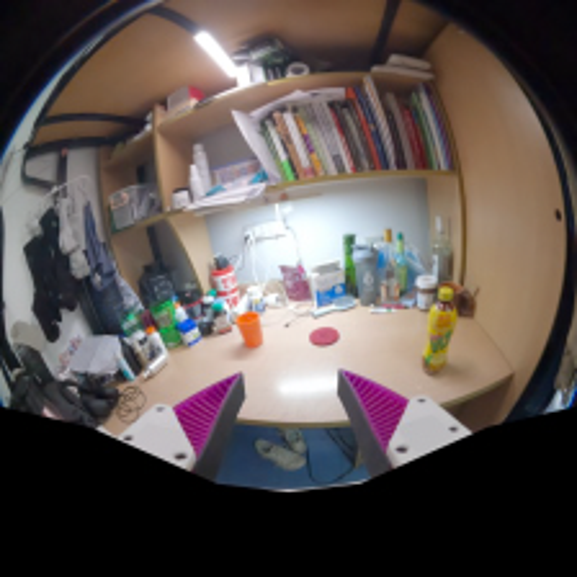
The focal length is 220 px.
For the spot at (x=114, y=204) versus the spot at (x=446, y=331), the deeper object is the spot at (x=114, y=204).
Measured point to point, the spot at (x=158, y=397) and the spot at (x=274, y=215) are 34.5 in apart.
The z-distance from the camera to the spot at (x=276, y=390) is 19.9 in.
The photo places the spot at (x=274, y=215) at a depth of 39.6 in.
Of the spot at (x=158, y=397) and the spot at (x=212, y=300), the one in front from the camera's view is the spot at (x=158, y=397).
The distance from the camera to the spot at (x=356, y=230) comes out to 38.6 in.
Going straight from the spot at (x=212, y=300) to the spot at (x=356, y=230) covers 27.6 in.
